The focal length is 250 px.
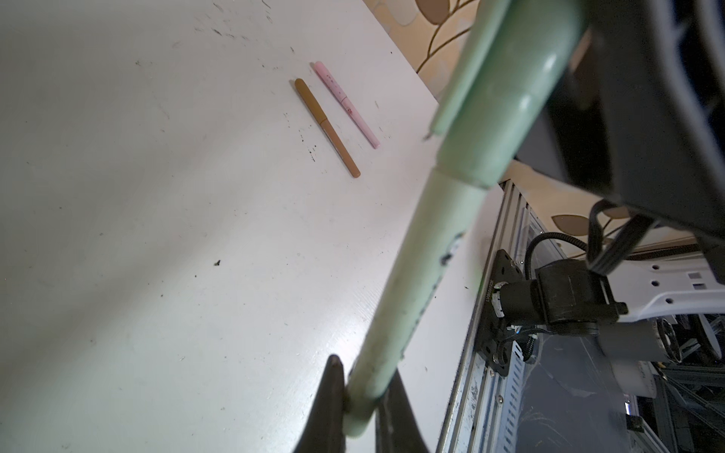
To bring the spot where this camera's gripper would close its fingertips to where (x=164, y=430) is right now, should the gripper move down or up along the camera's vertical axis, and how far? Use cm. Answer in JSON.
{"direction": "down", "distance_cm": 8.1}

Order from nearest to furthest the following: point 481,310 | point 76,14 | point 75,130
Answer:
point 75,130 < point 76,14 < point 481,310

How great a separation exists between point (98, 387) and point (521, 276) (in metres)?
0.563

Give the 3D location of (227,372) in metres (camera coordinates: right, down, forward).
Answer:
(-0.107, 0.109, 0.200)

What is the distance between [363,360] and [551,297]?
14.65 inches

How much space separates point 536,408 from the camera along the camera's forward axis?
38.9 centimetres

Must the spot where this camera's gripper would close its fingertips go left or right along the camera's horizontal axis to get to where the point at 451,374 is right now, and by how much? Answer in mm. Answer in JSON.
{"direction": "right", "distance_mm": 115}

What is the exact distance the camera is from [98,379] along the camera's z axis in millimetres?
163

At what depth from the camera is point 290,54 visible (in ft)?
1.106

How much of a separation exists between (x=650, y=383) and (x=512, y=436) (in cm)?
49.9

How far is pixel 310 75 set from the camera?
13.64 inches

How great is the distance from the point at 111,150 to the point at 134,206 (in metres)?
0.047

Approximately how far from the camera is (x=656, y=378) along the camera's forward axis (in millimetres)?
591

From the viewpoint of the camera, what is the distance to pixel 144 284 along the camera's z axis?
0.189m

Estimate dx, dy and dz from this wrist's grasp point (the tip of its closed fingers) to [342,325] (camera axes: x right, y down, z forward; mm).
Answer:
(-20, 47, 168)

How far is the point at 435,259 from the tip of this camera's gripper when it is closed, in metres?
0.061

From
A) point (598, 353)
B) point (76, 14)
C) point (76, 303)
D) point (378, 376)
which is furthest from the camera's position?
point (598, 353)

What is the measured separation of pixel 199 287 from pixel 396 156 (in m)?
0.303

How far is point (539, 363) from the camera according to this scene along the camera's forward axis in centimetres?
42.8

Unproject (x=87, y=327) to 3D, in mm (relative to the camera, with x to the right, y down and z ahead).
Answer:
(-182, 63, 167)

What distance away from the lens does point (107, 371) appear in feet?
0.544

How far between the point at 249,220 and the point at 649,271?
44.3cm

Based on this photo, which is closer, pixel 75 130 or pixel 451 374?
pixel 75 130

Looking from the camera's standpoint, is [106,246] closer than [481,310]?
Yes

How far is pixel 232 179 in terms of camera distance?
247 mm

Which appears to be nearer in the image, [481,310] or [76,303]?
[76,303]

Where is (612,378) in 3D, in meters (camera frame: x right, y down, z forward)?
(0.569, 0.323, 0.570)
